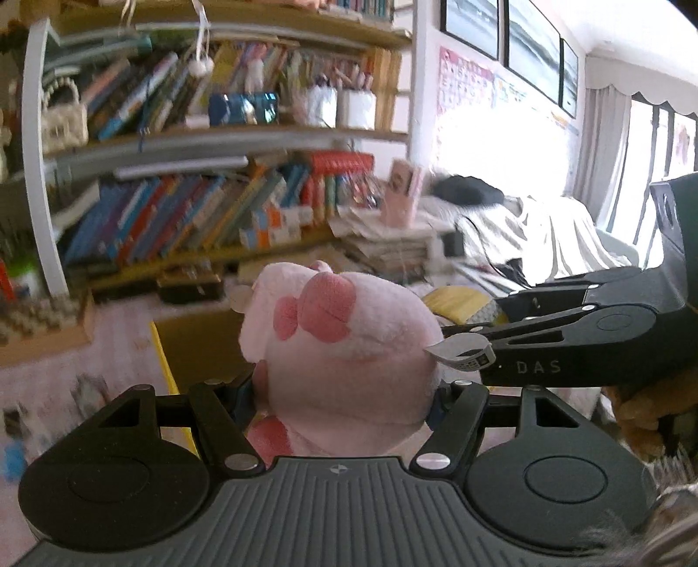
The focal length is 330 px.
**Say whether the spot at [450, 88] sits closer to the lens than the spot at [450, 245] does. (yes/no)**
No

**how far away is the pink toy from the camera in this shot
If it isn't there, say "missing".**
9.7 cm

